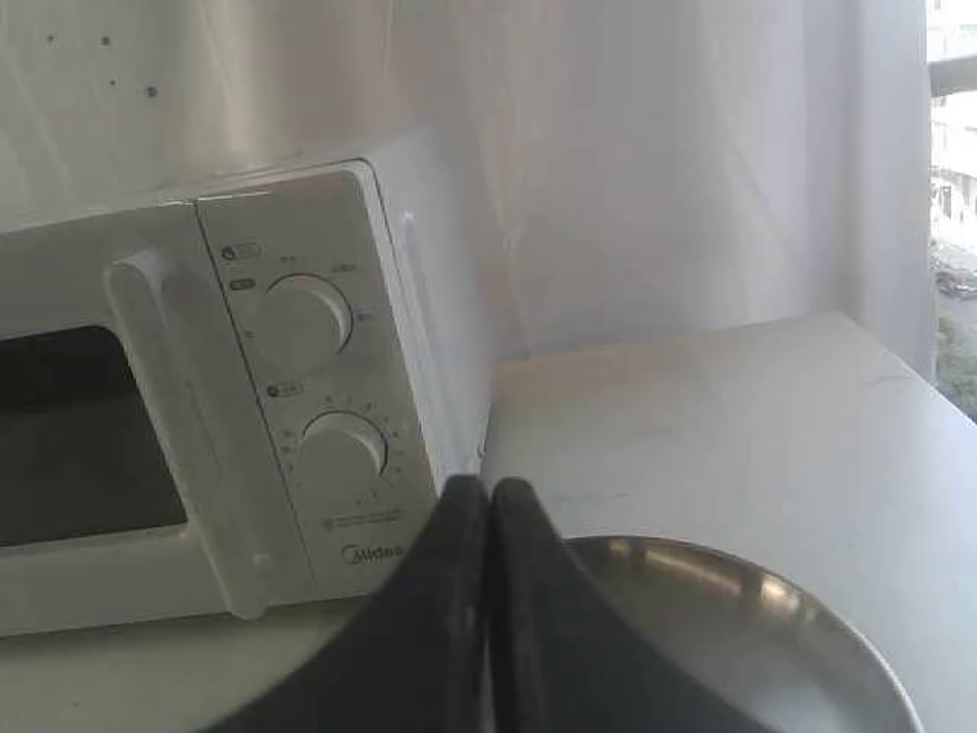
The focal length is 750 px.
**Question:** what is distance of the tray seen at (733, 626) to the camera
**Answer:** 0.381 metres

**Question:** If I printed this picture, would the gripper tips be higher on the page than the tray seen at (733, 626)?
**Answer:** yes

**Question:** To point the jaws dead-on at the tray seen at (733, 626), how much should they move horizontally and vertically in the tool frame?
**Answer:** right by 0.127 metres / down by 0.198 metres

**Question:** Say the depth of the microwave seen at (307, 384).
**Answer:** 0.387 metres

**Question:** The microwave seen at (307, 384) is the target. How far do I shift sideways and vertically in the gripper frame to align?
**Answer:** left by 0.089 metres / down by 0.086 metres

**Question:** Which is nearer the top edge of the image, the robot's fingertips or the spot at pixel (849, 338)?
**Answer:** the spot at pixel (849, 338)

